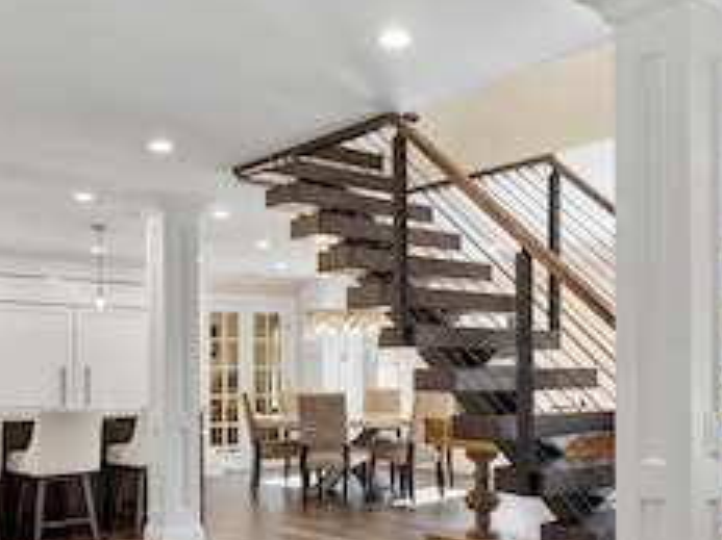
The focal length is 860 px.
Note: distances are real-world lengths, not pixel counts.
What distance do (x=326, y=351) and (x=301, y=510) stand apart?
4.01 m

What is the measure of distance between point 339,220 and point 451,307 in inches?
27.7

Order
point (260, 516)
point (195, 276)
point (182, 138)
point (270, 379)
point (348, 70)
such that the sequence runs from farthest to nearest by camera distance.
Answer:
1. point (270, 379)
2. point (260, 516)
3. point (195, 276)
4. point (182, 138)
5. point (348, 70)

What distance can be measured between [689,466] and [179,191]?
13.7 ft

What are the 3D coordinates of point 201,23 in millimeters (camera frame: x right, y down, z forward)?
(-543, -833, 3212)

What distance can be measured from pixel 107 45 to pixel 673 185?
2.13 metres

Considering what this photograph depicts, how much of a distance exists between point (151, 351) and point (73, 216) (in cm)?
150

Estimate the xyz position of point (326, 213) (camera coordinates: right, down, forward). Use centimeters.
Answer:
(-15, -25, 427)

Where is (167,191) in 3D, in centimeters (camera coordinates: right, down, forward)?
(-124, -47, 585)

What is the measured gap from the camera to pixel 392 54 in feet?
11.3

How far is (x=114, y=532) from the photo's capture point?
20.9 ft

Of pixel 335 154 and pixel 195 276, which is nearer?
pixel 335 154

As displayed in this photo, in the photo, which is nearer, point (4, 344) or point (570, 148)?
point (570, 148)

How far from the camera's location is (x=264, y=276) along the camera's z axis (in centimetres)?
1098

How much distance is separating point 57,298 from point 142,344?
37.2 inches

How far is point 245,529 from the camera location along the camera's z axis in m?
6.59

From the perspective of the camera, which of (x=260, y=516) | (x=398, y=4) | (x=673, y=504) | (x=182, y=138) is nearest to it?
(x=673, y=504)

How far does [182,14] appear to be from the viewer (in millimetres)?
3142

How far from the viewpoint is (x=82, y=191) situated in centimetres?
593

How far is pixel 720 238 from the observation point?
257cm

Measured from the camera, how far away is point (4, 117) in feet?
14.1

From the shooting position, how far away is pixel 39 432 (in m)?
5.77

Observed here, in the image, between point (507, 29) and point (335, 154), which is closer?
point (507, 29)
